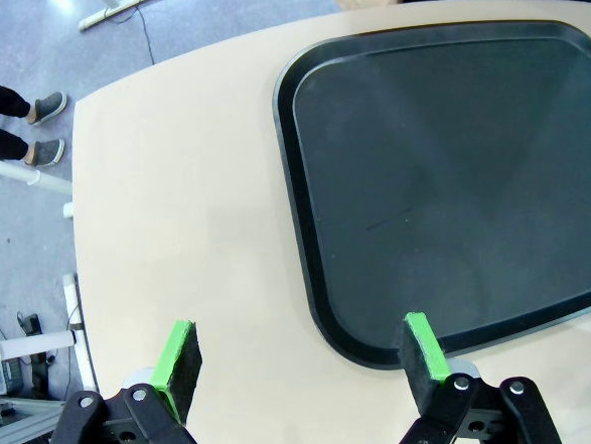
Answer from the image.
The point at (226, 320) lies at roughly 0.274m from the camera.
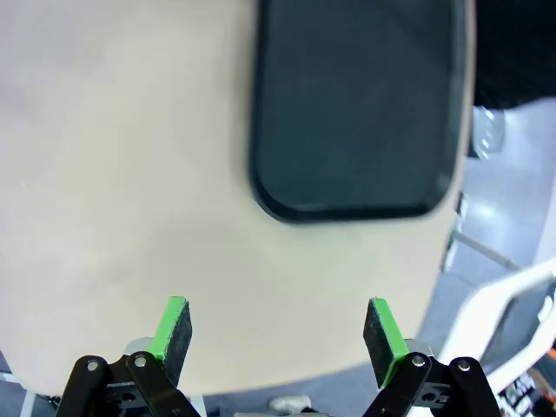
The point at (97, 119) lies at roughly 0.227m from the camera.
